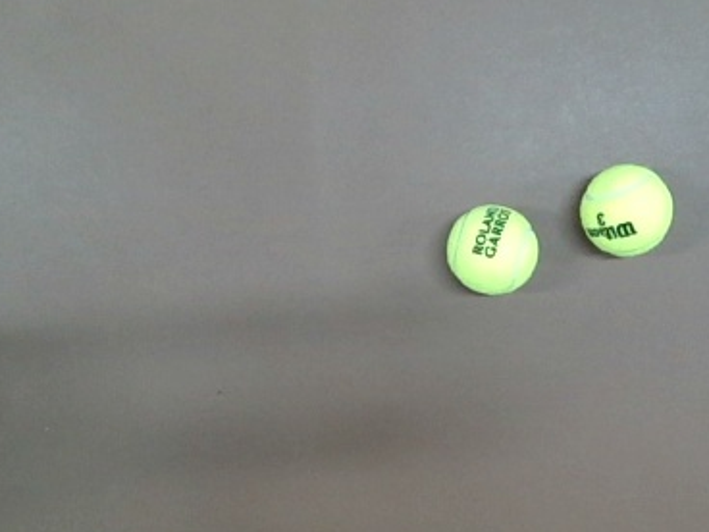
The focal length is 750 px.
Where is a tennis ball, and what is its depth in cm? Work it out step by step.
Position in the image: (490, 247)
Endpoints: (447, 249), (536, 249)
Size in pixels = 536 - 447 = 89 px
Physical size ≈ 6.5 cm
Depth = focal length × physical size / size in pixels = 750 × 6.5 / 89 = 54.8 cm
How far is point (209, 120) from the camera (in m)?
0.584
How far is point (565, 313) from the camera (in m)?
0.609
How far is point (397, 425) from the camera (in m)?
0.629
